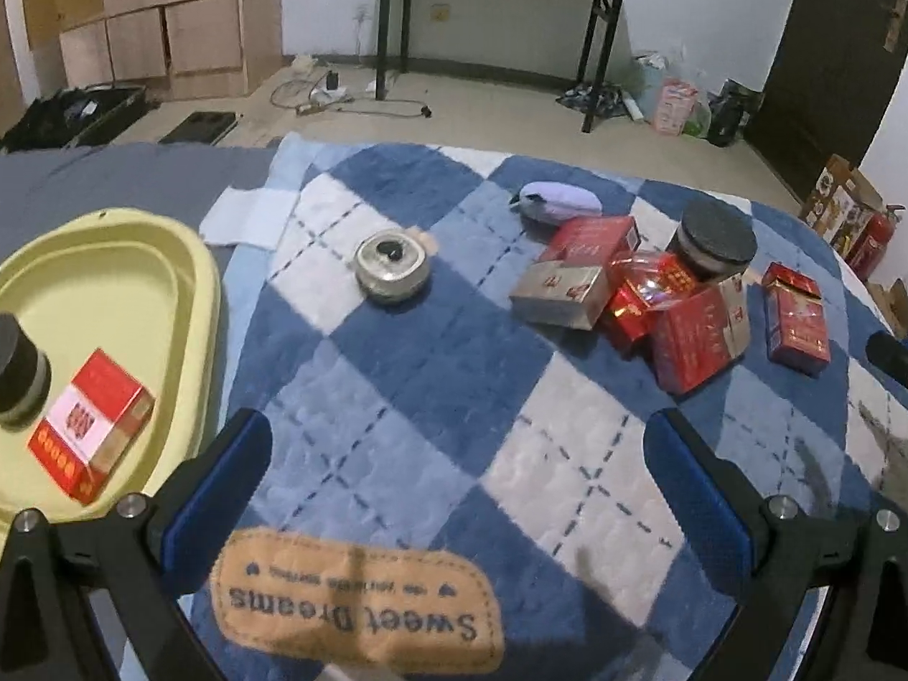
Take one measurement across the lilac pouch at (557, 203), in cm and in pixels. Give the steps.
True size: about 3.5 cm
Edge pixels: (553, 227), (561, 183)
Apparent size = sqrt((561 - 553)^2 + (227 - 183)^2) = 45 px
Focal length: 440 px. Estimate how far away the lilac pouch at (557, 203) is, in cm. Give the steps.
Depth = focal length * true size / apparent size = 440 * 3.5 / 45 = 34.2 cm
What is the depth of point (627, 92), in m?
1.987
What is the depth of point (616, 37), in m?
1.824
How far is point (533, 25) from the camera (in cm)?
180.4
